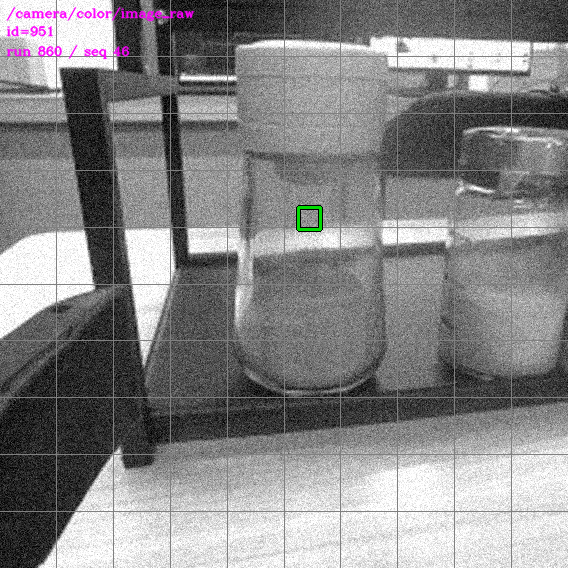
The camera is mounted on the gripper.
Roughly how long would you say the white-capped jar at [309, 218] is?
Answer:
6.1 inches
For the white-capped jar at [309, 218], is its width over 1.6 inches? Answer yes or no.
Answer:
yes
